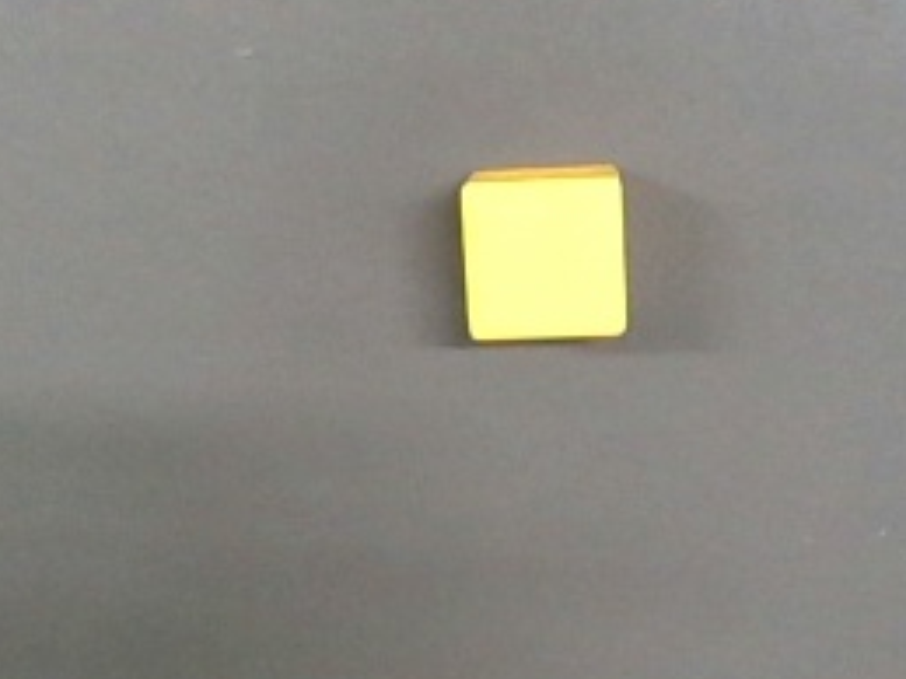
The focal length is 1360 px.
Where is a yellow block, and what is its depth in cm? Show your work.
Position in the image: (543, 229)
Endpoints: (540, 171), (548, 339)
Size in the image = sqrt((548 - 540)^2 + (339 - 171)^2) = 168 px
True size: about 5.2 cm
Depth = focal length * true size / size in the image = 1360 * 5.2 / 168 = 42.1 cm
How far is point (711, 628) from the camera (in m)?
0.500
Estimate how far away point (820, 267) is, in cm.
46.8
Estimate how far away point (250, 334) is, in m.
0.484
